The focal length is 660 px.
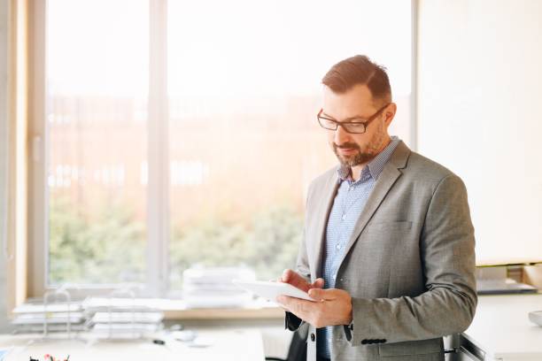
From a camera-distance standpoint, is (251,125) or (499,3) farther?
(251,125)

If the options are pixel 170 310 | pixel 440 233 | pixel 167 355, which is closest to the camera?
pixel 440 233

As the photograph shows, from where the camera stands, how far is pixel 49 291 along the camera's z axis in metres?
3.56

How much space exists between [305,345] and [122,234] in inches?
49.6

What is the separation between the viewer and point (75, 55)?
3.61 m

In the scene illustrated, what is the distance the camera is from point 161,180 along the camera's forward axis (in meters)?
3.61

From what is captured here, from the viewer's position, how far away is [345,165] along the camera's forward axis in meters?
2.08

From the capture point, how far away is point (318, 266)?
6.97 feet

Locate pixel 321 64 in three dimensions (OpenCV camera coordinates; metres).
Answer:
(0.27, -0.64, 3.63)

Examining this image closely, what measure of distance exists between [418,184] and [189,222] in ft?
6.42

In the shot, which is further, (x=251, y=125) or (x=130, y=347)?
(x=251, y=125)

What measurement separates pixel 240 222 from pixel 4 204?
1211 mm

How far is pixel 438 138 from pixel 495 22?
0.66 meters

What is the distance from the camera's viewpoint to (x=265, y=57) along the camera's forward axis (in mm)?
3633

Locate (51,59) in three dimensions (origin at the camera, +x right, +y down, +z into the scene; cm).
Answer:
(-119, -65, 359)

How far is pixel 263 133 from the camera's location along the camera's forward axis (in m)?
3.64

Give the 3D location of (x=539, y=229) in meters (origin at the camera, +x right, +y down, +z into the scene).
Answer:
(1.12, 0.21, 2.77)

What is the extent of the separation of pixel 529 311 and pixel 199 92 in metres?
2.03

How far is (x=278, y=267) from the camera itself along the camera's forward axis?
364 centimetres

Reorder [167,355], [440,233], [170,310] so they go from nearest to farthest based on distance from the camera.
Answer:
[440,233], [167,355], [170,310]

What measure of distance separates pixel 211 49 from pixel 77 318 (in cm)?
157

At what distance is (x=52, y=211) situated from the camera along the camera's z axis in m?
3.60
